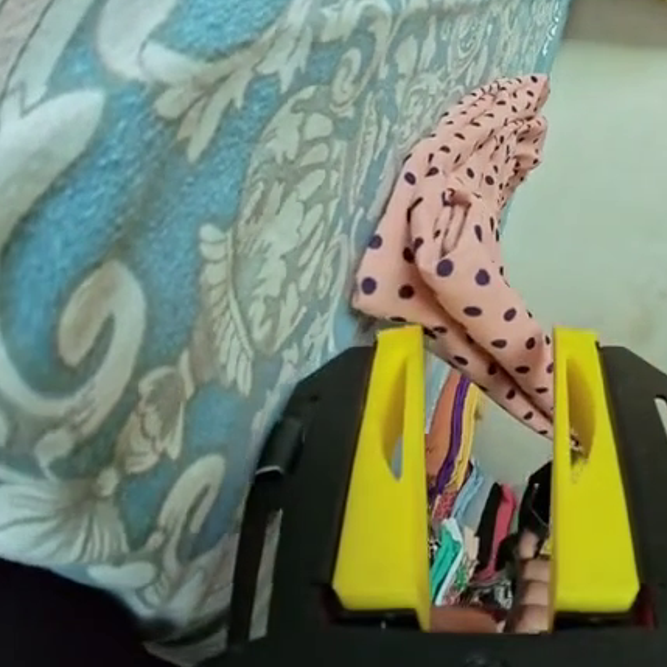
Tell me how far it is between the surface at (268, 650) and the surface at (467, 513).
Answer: The actual distance between the surface at (268, 650) and the surface at (467, 513) is close to 1568 mm.
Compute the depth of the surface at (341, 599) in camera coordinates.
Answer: The photo places the surface at (341, 599) at a depth of 65 mm.
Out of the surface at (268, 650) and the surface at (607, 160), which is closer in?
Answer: Of the surface at (268, 650) and the surface at (607, 160), nearest the camera position is the surface at (268, 650).
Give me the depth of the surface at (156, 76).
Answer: The surface at (156, 76) lies at roughly 59 mm from the camera.
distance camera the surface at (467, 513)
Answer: The distance between the lens and the surface at (467, 513) is 1426 mm.
